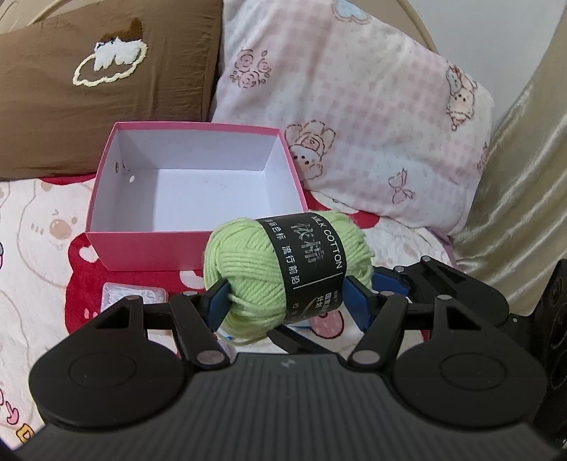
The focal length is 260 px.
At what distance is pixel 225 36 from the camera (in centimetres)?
35.6

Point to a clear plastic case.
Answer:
(117,294)

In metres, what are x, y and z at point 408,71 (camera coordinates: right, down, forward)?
(0.234, -0.292, 0.416)

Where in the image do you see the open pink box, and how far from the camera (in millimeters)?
[159, 248], 294 millimeters

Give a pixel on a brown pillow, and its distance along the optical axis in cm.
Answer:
[88, 88], 30.3 cm

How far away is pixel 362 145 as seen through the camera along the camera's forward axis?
1.636ft

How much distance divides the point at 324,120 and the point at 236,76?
18.0 centimetres

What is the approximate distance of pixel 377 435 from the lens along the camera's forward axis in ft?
0.128

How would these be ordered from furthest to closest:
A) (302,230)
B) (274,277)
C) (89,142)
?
(89,142), (302,230), (274,277)

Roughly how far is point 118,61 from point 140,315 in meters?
0.429

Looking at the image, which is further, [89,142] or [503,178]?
[503,178]

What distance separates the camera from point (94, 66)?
0.292 meters

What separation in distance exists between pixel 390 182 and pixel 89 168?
1.969 feet

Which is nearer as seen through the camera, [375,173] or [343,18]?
[343,18]

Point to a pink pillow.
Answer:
(354,124)

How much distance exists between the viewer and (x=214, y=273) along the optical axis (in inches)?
6.18

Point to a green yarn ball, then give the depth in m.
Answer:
(247, 277), 0.145 m

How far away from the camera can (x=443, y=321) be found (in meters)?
0.078

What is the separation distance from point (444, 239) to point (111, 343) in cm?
69.9

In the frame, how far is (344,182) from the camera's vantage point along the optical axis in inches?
21.23

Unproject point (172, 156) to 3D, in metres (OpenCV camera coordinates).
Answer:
(-0.207, -0.114, 0.429)

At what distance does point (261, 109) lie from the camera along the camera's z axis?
44.4 centimetres
